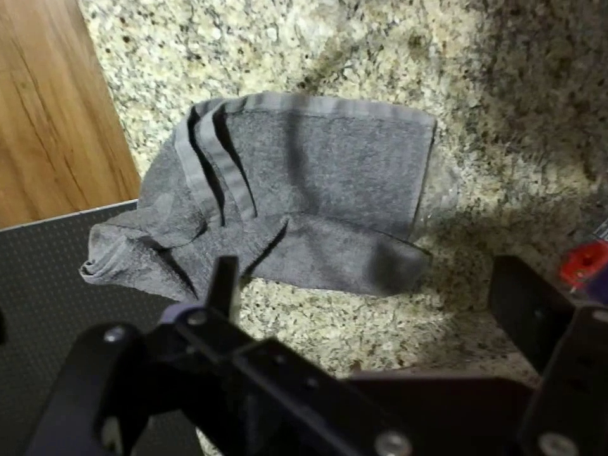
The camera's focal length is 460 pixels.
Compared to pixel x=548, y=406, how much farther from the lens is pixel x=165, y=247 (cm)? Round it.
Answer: Approximately 41cm.
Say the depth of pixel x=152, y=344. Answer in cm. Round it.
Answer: Approximately 11cm.
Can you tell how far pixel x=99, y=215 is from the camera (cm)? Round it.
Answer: Approximately 139cm.
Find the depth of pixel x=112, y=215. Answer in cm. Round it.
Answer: Approximately 140cm.
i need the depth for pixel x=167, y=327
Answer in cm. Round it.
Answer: Approximately 11cm.
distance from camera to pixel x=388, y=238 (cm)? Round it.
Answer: Approximately 53cm.
